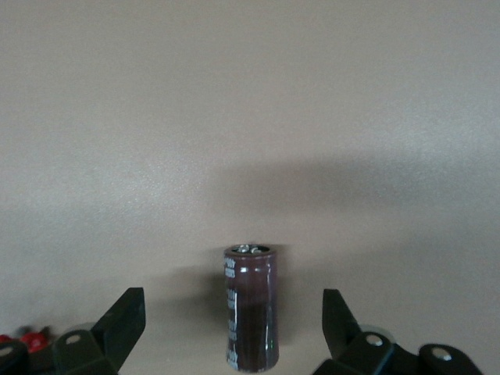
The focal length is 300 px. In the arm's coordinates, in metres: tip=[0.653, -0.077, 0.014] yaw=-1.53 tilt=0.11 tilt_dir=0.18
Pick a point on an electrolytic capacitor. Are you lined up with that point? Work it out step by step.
Electrolytic capacitor: pixel (251, 265)
Spot straight below the gripper: (233, 305)
Gap right in the image ≈ 0.010 m
Gap up in the image ≈ 0.024 m
Image right, in the arm's axes = (cos(yaw), sin(yaw)) = (cos(-1.53), sin(-1.53)) = (0.041, -0.999)
Image up, in the arm's axes = (-sin(yaw), cos(yaw)) = (0.999, 0.041)
Move = gap right × image right + gap up × image up = 0.010 × (0.041, -0.999) + 0.024 × (0.999, 0.041) = (0.024, -0.009) m
New position = tip + move = (0.653, -0.077) + (0.024, -0.009) = (0.677, -0.086) m
Distance to move = √(0.024² + (-0.009)²) = 0.026 m
Lined up (within 0.02 m)? 0.026 ≥ 0.02, so no
